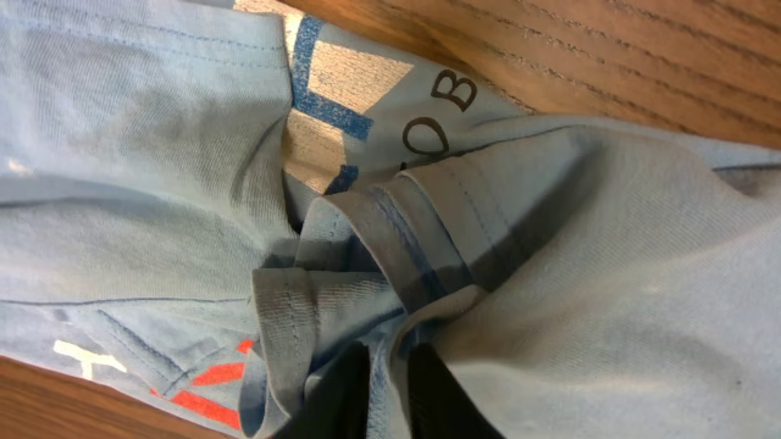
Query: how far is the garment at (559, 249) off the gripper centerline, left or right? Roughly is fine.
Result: 4 cm right
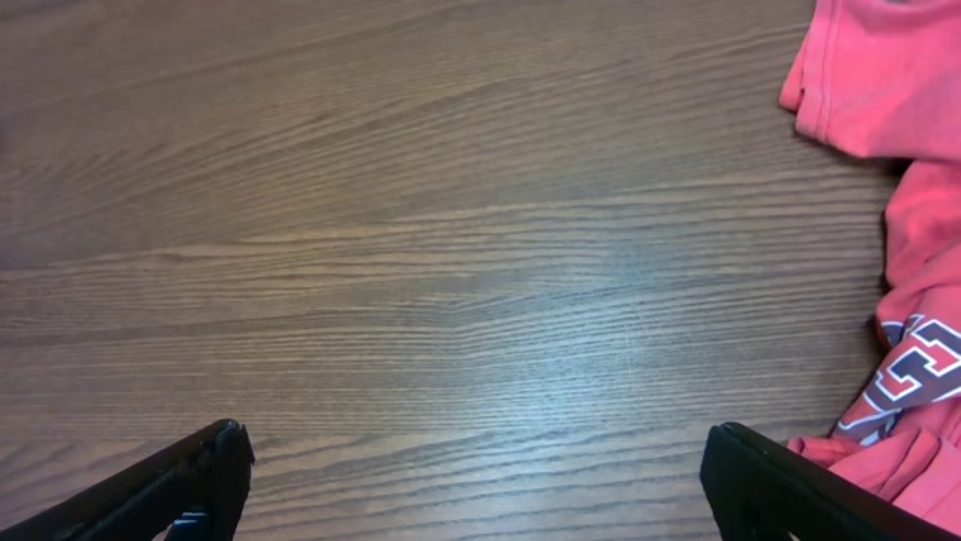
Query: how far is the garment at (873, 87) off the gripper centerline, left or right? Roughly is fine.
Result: 27 cm right
